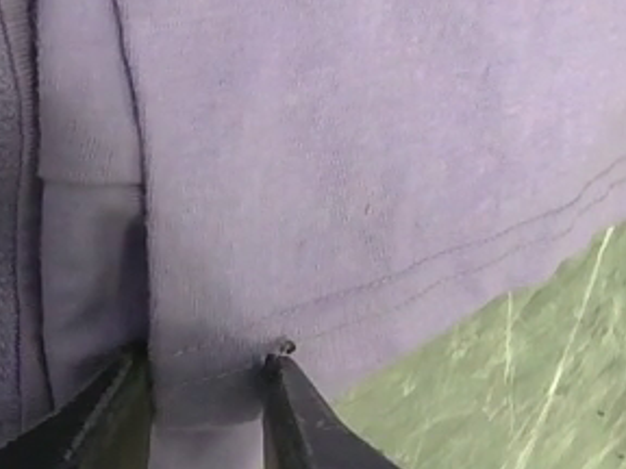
Please tell me the depth of the spot at pixel <144, 100> as seen from the camera. Give it in inches. Leave out the unit.
5.0
Quick one: depth of the lavender t-shirt at <418, 29>, in inches? Leave out the unit.
6.2
What's the z-distance of the spot at pixel <207, 209> from the camera, in inches? Leave out the unit.
5.5
